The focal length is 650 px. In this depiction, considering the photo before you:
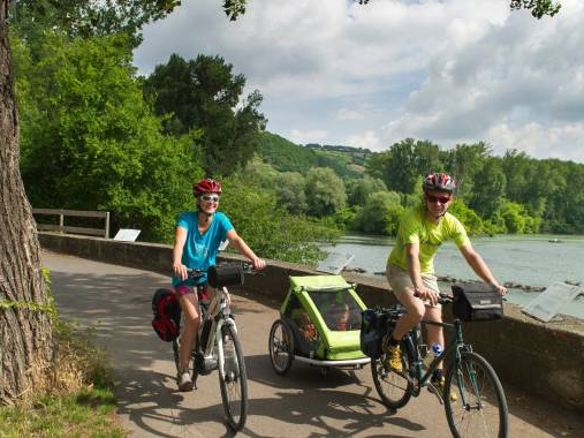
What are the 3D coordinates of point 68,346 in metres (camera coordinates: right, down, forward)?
(-1.85, 1.05, 5.34)

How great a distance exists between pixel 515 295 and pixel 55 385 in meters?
24.0

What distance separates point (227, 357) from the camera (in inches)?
178

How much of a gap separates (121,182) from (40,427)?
62.8ft

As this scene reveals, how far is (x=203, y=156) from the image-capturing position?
146 ft

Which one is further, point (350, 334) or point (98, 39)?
point (98, 39)

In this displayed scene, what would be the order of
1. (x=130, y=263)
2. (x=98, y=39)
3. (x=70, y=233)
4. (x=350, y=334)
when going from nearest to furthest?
1. (x=350, y=334)
2. (x=130, y=263)
3. (x=70, y=233)
4. (x=98, y=39)

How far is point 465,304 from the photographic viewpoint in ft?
13.3

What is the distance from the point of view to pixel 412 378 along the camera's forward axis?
184 inches

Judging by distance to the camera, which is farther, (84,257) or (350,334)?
(84,257)

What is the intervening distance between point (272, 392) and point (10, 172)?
261 centimetres

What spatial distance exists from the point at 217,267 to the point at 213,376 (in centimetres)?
143

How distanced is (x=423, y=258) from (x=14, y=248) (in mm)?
2910

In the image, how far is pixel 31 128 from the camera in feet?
77.4

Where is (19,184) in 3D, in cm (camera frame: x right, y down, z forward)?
(-195, -24, 462)

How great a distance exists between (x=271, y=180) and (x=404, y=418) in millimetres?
58728

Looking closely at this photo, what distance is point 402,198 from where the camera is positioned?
253 feet

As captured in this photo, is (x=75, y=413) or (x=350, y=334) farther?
(x=350, y=334)

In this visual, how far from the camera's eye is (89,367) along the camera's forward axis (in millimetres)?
5120

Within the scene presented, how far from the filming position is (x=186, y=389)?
5.01 meters

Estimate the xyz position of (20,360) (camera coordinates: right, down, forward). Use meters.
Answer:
(-1.91, 0.99, 4.55)

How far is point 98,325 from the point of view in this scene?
25.0 ft

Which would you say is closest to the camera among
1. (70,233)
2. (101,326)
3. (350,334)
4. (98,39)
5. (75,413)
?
(75,413)
